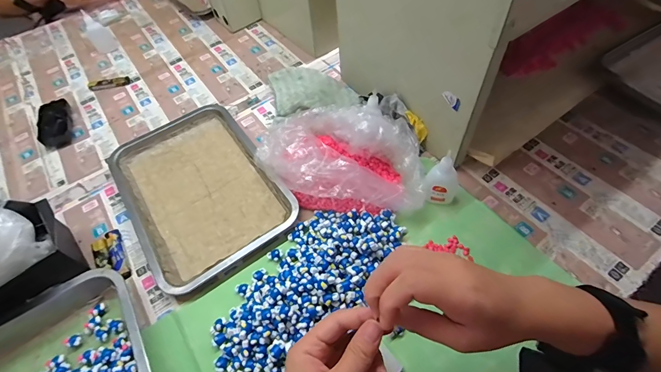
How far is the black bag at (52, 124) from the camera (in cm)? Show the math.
Edge pixels: (55, 100), (55, 149)
Real size ≈ 8.9 cm
Apparent size = 149 − 100 = 49 px
Focal length ≈ 340 px
Distance = focal length × real size ÷ apparent size = 340 × 8.9 ÷ 49 = 61.8 cm
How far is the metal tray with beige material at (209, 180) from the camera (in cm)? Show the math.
Edge pixels: (171, 120), (244, 267)
Real size ≈ 25.5 cm
Apparent size = √((244 − 171)² + (267 − 120)²) = 164 px
Distance = focal length × real size ÷ apparent size = 340 × 25.5 ÷ 164 = 52.9 cm
